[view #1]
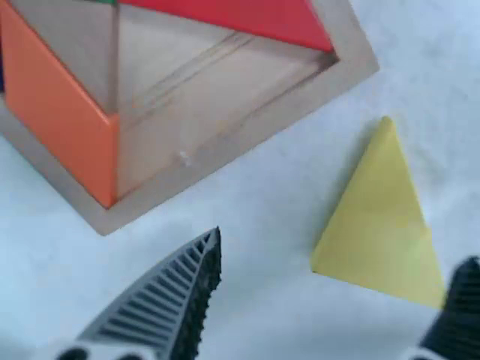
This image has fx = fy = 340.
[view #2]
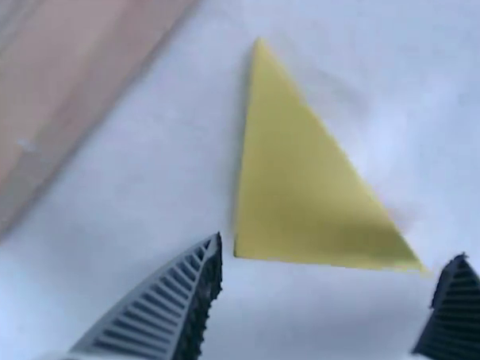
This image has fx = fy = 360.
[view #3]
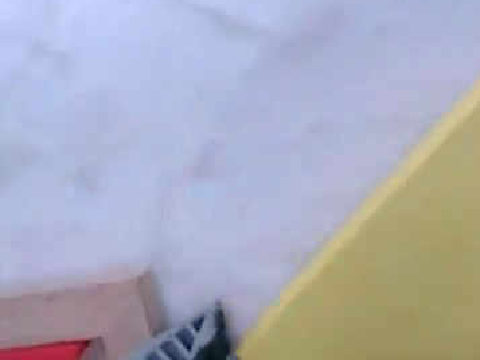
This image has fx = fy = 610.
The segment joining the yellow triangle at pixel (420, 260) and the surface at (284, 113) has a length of 36 mm.
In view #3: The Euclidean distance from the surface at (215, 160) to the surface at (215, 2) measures 27 mm.
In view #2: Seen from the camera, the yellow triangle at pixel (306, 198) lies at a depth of 118 mm.
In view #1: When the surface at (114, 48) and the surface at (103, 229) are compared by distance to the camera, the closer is the surface at (114, 48).
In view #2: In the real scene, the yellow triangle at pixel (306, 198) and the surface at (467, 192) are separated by 59 mm, point to point.
